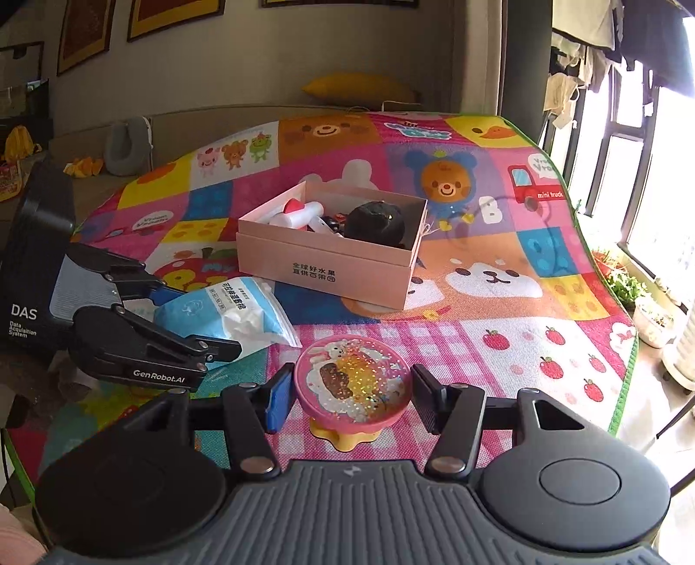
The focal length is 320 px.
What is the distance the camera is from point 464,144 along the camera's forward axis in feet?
1.80

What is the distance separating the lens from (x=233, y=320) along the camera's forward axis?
24.1cm

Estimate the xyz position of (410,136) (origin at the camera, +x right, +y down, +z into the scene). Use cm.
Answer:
(11.2, -29.5, 55.7)

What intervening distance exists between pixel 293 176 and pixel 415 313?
354 mm

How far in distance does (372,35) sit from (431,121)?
774 millimetres

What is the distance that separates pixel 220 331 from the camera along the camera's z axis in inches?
9.18

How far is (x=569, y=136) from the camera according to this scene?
8.774 feet

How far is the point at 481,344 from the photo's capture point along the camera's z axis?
304 mm

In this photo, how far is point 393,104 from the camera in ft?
2.81

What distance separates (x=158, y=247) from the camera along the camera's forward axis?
0.42 m

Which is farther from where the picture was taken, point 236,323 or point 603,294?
point 603,294

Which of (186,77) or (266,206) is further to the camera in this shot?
(186,77)

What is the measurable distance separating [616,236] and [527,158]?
99.56 inches

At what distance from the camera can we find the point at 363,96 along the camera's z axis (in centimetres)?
97.8

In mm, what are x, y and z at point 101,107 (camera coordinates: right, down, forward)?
(-1511, -1121, 1275)

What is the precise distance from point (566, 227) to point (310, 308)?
481 millimetres

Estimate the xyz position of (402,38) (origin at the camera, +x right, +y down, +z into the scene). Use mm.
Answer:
(212, -1058, 1029)

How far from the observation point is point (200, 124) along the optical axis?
115.1cm

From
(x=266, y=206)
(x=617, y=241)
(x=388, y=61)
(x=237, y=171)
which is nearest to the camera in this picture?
(x=266, y=206)

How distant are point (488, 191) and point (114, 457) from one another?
0.58 meters

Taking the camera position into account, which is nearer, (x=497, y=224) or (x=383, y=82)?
(x=497, y=224)

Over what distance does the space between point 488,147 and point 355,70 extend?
91.2 cm

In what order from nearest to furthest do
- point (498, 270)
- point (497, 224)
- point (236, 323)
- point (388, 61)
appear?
1. point (236, 323)
2. point (498, 270)
3. point (497, 224)
4. point (388, 61)
